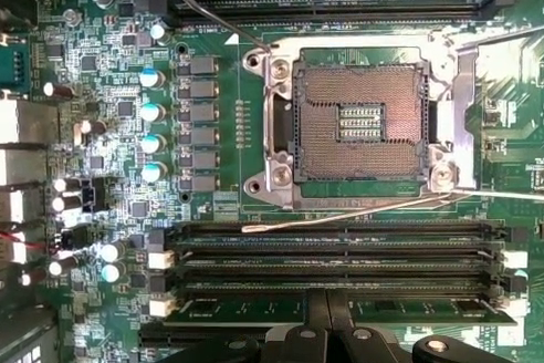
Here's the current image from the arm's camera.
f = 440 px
**I need the width of the open processor socket at x=358, y=120. [inches]**
Approximately 2.3 in.

**Distance from the open processor socket at x=358, y=120 to the white slot latches at x=511, y=300 (inches)?**
Approximately 3.9 in.

**How much distance separates the camera from the ram at x=426, y=309 (inches)?**
Approximately 7.0 in.

